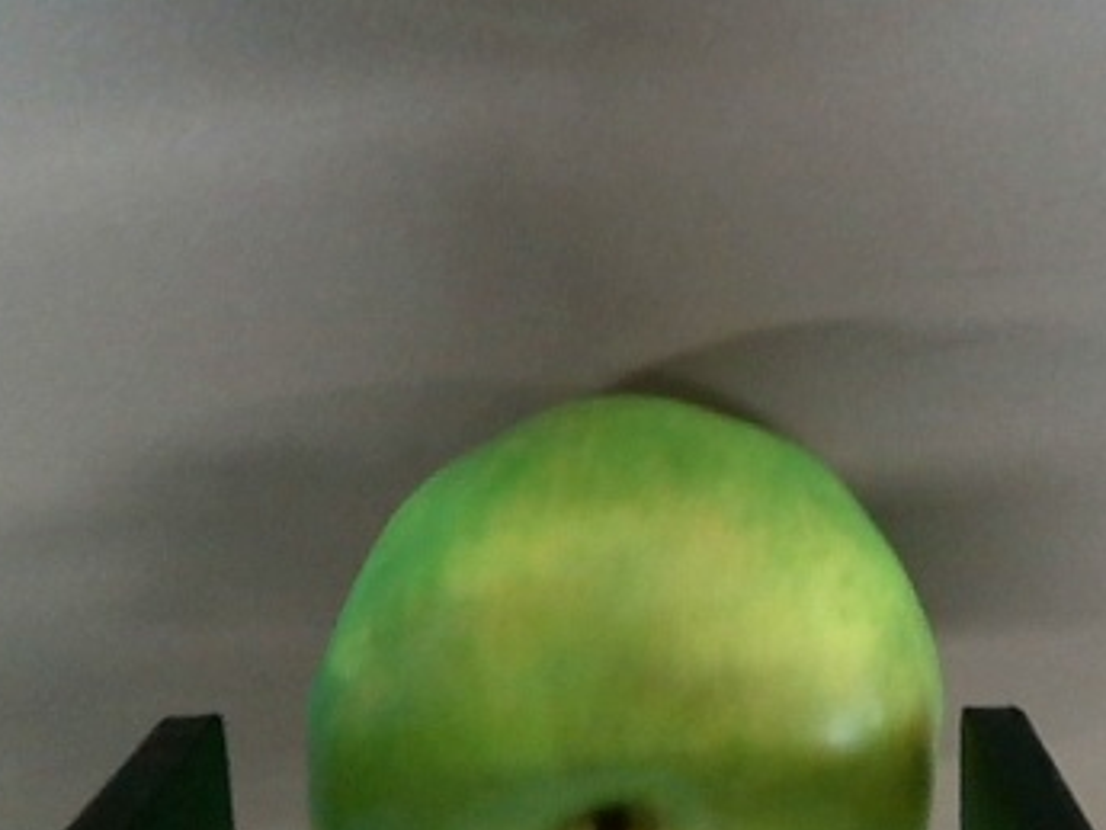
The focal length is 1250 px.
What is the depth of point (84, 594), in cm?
20.7
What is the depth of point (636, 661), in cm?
13.8
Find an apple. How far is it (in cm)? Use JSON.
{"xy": [623, 713], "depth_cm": 13.7}
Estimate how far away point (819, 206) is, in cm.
17.5
